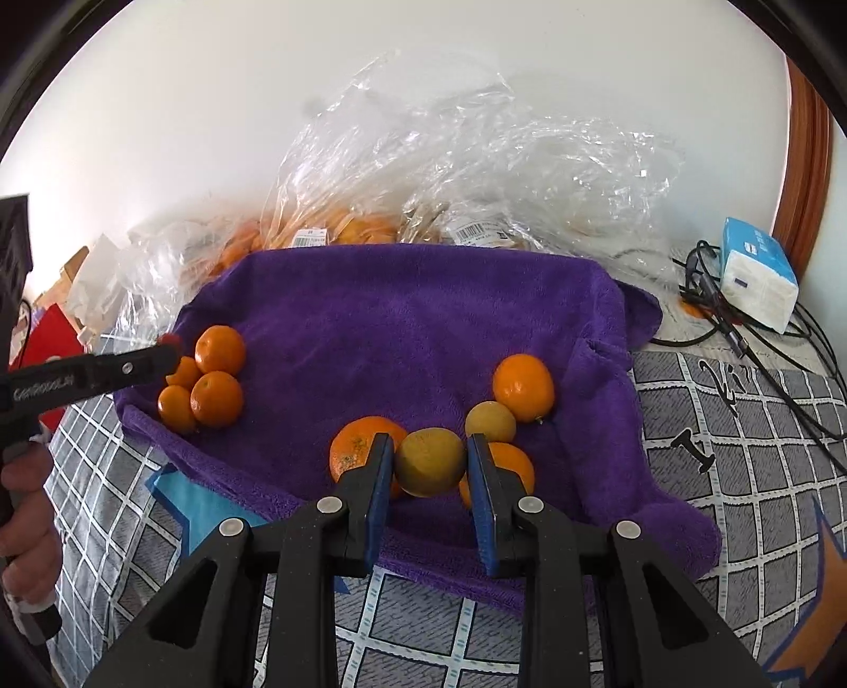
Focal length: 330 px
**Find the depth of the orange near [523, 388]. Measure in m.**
0.151 metres.

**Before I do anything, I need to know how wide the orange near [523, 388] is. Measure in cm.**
Best guess: 3.5 centimetres.

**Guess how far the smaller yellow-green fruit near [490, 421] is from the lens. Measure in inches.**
5.8 inches, roughly.

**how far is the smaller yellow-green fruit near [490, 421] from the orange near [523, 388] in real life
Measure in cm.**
Somewhere around 2.3 centimetres.

